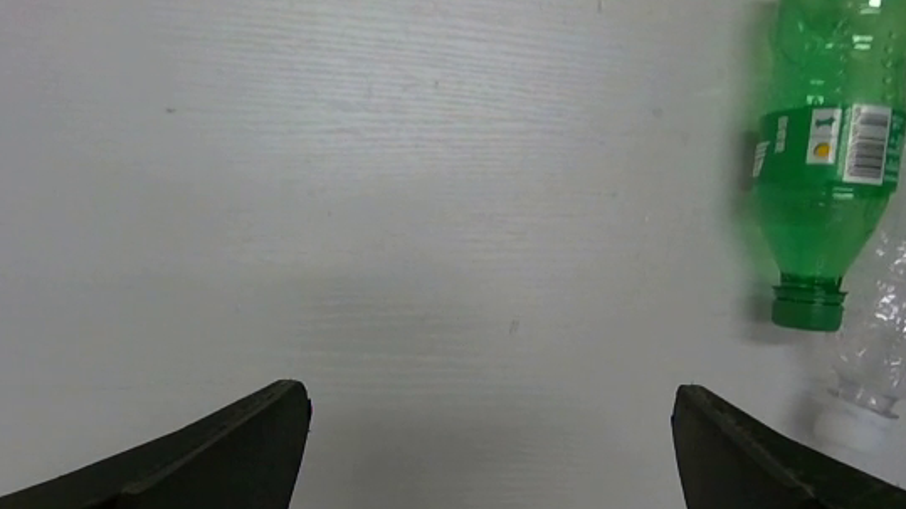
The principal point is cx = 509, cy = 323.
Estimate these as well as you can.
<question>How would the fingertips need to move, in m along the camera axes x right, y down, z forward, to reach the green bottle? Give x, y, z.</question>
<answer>0.144, -0.140, 0.117</answer>
